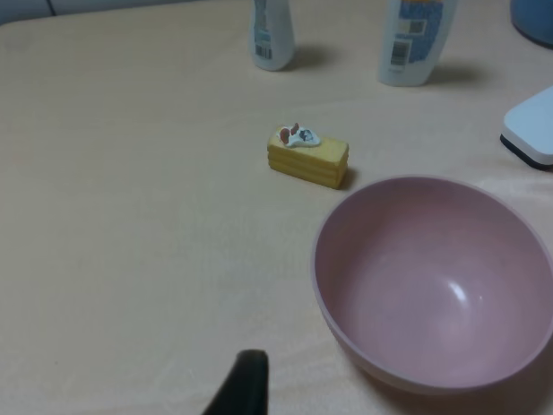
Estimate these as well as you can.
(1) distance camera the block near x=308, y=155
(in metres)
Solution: about 0.464 m
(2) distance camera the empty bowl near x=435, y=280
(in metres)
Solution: about 0.411 m
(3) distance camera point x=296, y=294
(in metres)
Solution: about 0.420 m
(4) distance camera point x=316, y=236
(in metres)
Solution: about 0.370 m
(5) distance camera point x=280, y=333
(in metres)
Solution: about 0.401 m
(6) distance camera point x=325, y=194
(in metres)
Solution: about 0.481 m
